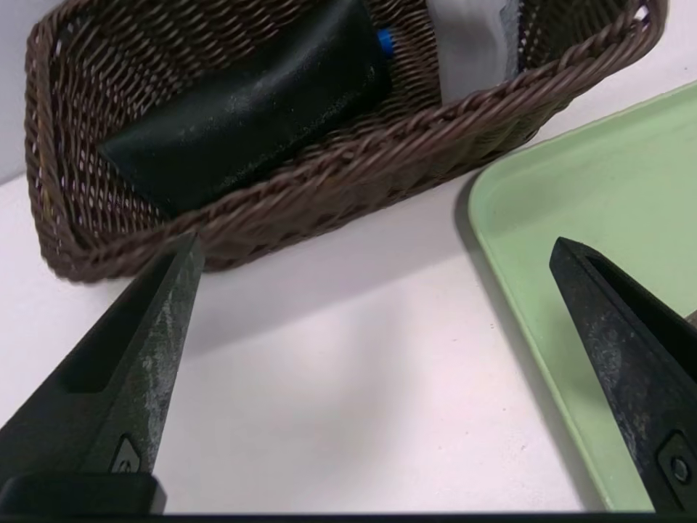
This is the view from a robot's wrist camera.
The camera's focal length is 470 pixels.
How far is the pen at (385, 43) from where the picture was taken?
Approximately 31.3 cm.
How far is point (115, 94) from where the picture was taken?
Approximately 30.6 cm.
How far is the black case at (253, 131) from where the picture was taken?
Approximately 27.2 cm.
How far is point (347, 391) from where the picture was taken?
Approximately 25.9 cm.
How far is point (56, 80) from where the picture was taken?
Approximately 26.8 cm.
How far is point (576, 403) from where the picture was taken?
Approximately 22.7 cm.
